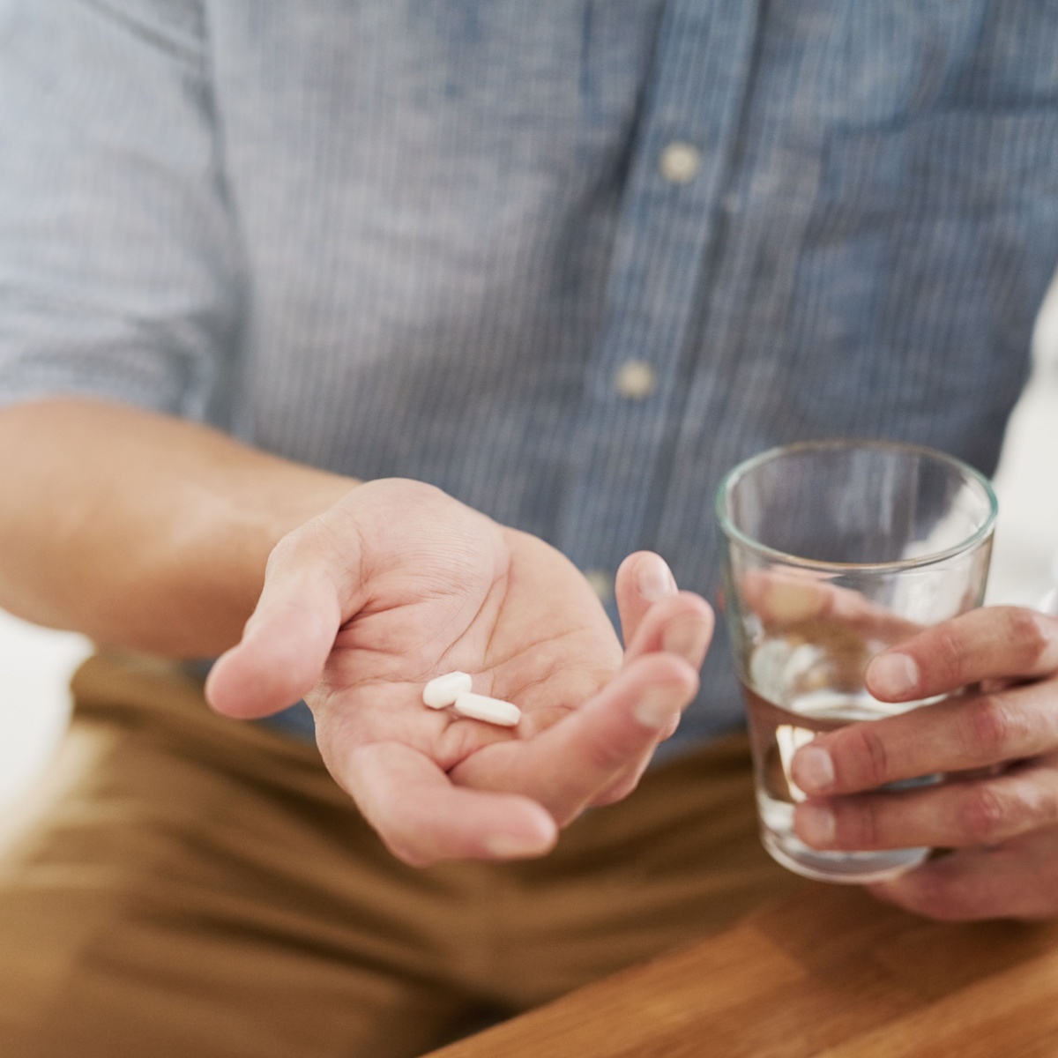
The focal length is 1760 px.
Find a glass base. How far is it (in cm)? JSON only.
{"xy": [839, 860], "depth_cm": 56.2}
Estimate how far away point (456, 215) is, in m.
0.68
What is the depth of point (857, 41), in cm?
65.5
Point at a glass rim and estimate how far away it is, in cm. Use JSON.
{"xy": [853, 443], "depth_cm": 56.5}
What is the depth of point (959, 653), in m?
0.50
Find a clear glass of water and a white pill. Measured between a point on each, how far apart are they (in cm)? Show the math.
Clear glass of water: at (840, 601), depth ≈ 51.7 cm
White pill: at (488, 709), depth ≈ 45.6 cm
Offset in the image plane ≈ 10.5 cm
Depth offset = 51.7 - 45.6 = 6.1 cm
Straight-line distance = √(offset in the image plane² + depth offset²) = √(10.5² + 6.1²) = 12.1 cm
